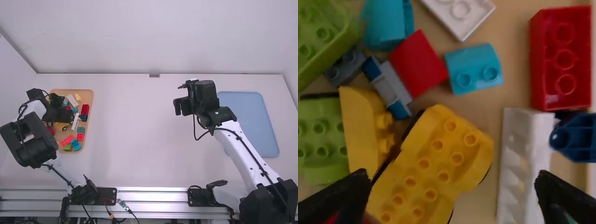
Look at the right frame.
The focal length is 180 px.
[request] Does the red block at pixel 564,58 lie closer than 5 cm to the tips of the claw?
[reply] no
